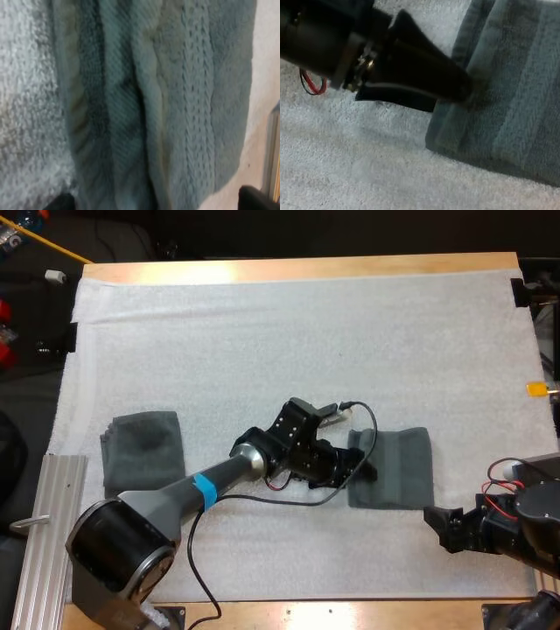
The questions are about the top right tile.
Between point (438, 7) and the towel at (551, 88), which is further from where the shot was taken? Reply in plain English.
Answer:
Of the pair the towel at (551, 88) and point (438, 7), the one farther out is point (438, 7).
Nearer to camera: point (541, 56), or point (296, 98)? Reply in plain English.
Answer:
Between point (541, 56) and point (296, 98), the one closer to the camera is point (541, 56).
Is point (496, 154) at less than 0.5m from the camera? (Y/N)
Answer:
Y
